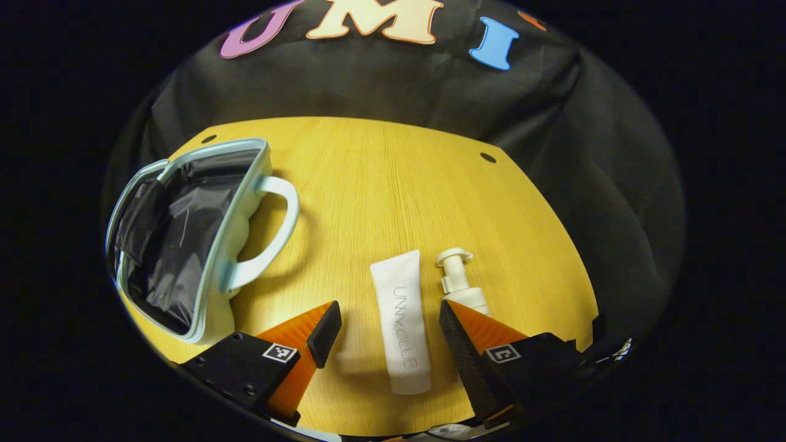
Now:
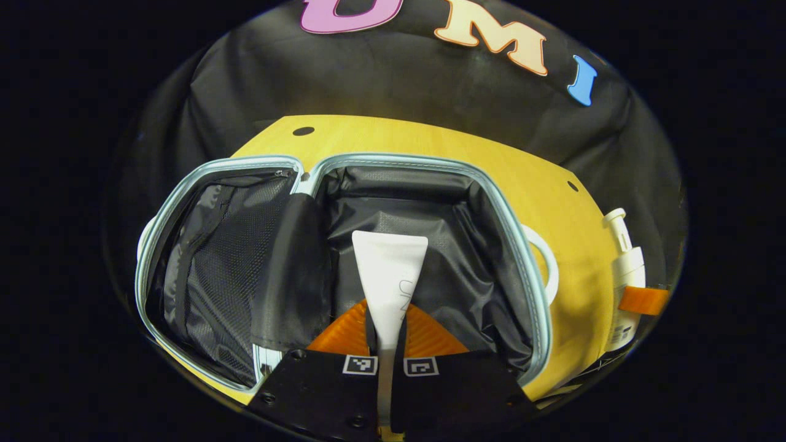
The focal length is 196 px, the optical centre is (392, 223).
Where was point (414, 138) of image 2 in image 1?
[286, 130]
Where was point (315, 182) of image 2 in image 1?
[170, 173]
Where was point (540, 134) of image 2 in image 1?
[441, 107]
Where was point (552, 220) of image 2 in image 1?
[411, 188]
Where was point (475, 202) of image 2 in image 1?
hidden
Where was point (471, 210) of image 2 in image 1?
hidden
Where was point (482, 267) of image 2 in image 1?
hidden
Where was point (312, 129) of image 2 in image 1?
[215, 136]
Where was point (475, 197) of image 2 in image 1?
hidden
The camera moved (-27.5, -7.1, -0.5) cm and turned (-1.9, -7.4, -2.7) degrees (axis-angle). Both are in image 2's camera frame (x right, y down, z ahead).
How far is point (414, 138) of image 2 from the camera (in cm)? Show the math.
Match in image 1: (286, 130)
Lens distortion: too large to triangulate
Estimated depth ≈ 45.0 cm
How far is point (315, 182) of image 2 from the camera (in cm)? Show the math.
Match in image 1: (170, 173)
Lens distortion: too large to triangulate
Estimated depth ≈ 20.2 cm
